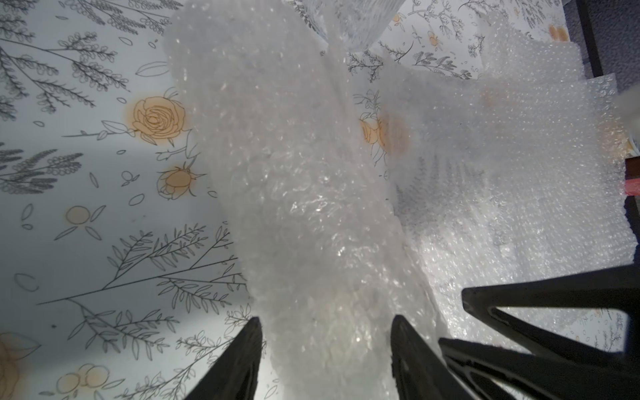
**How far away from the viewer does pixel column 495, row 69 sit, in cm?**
30.1 centimeters

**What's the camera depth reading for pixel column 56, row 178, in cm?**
11.7 centimeters

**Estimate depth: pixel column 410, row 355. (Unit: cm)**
7.1 centimeters

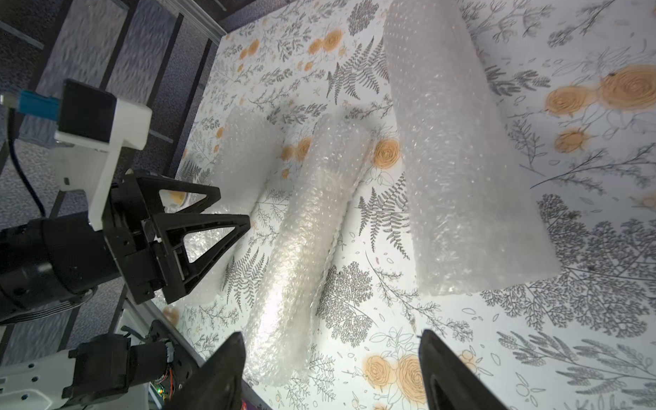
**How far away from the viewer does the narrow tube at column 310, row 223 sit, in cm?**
28.3 centimeters

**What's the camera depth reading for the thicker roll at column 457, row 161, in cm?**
17.9 centimeters

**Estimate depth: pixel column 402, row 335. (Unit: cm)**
24.7 centimeters

